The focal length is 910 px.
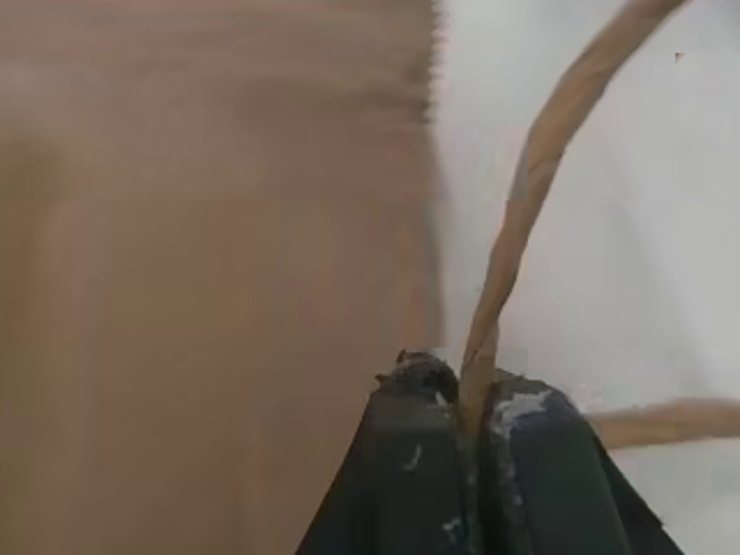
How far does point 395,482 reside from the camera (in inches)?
2.76

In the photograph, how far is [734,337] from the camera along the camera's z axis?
0.504ft

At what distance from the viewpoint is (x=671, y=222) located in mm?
167

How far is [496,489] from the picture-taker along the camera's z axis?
0.070m

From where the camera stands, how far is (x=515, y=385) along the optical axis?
0.276 feet
